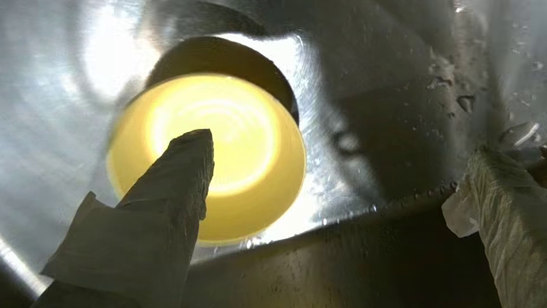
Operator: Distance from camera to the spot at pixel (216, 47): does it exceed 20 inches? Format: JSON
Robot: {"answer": false}
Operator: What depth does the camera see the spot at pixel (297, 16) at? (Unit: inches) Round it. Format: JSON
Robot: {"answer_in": 10}
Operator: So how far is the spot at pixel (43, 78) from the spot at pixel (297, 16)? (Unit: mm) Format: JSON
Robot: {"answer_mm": 172}
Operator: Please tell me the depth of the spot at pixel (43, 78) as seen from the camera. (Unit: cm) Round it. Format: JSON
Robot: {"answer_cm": 27}
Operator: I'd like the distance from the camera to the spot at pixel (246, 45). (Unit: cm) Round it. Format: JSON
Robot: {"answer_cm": 27}
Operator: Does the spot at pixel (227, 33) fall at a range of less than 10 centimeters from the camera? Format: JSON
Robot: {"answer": false}
